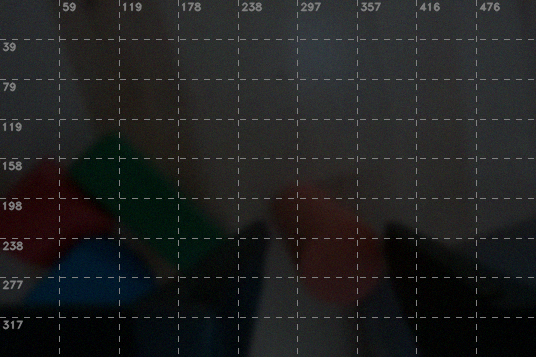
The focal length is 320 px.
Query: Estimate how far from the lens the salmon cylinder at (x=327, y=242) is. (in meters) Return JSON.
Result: {"value_m": 0.103}
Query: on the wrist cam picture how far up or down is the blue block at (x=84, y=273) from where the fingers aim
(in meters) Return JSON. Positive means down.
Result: {"down_m": 0.021}
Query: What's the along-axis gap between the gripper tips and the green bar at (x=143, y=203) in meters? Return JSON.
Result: {"value_m": 0.024}
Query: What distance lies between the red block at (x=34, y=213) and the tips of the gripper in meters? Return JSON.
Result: {"value_m": 0.109}
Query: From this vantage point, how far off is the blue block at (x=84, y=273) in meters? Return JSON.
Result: {"value_m": 0.122}
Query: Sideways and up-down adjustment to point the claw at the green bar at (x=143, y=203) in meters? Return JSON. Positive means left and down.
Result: {"left_m": 0.073, "down_m": -0.001}
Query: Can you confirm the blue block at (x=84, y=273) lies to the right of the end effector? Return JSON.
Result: {"value": false}
